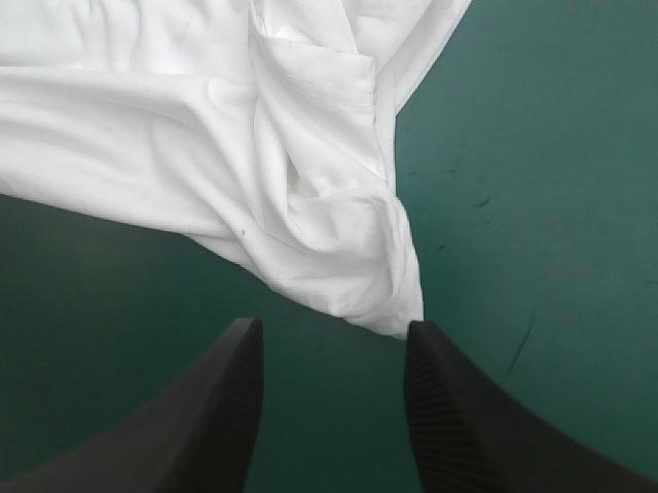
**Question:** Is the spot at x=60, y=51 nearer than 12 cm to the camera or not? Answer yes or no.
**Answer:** no

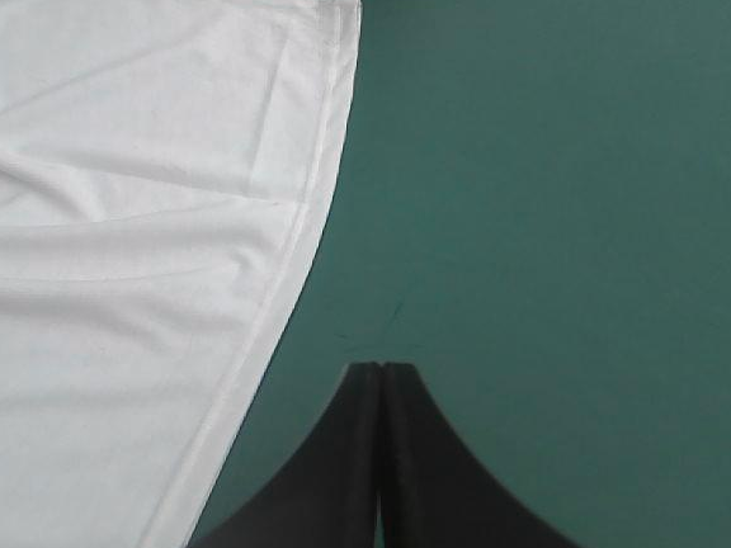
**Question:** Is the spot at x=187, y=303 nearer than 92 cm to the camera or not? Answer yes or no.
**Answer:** yes

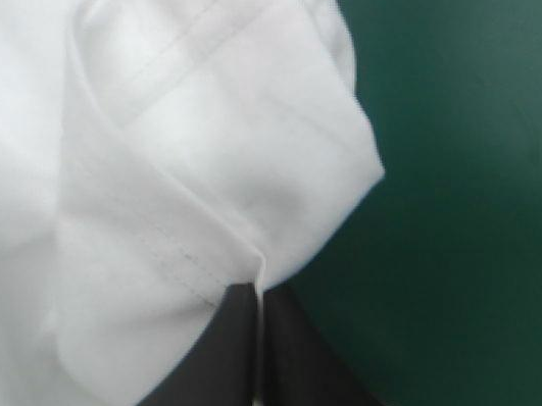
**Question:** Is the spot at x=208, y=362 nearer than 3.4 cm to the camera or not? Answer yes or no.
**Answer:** no

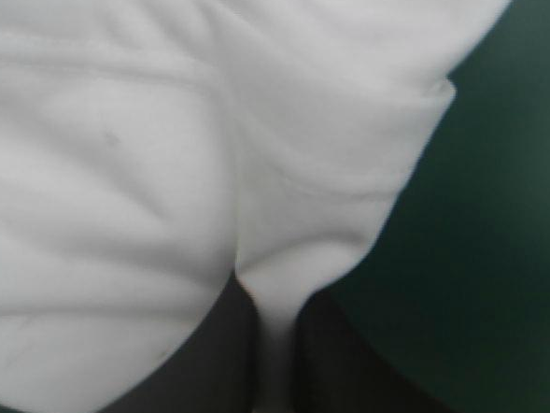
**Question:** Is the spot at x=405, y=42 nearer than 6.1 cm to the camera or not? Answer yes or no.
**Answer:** no

